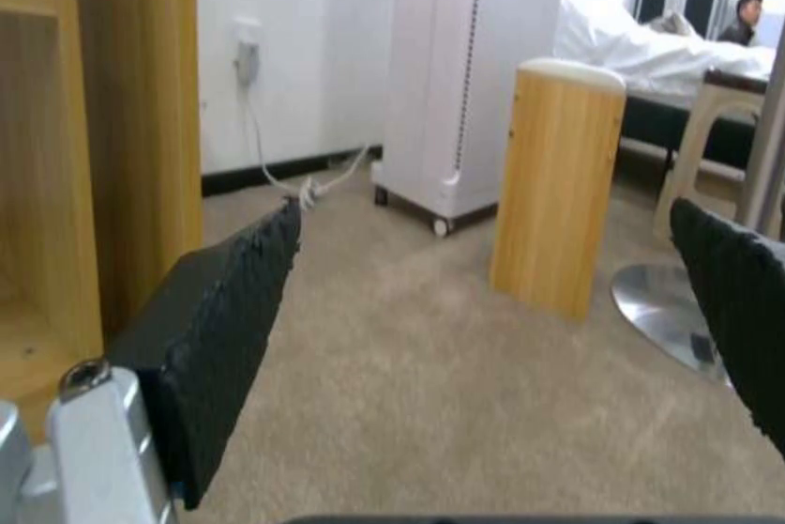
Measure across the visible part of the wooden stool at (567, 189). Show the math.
Real size ≈ 22.7 cm
Edges: (505, 179), (609, 196)
Size in pixels = √((609 - 505)² + (196 - 179)²) = 105 px
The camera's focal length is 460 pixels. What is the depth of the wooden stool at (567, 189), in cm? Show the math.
Distance = focal length × real size / size in pixels = 460 × 22.7 / 105 = 99.4 cm
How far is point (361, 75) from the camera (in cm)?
176.3
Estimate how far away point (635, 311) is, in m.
1.114
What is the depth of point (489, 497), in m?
0.642
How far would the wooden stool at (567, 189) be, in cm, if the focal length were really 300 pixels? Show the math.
Distance = focal length × real size / size in pixels = 300 × 22.7 / 105 = 64.9 cm
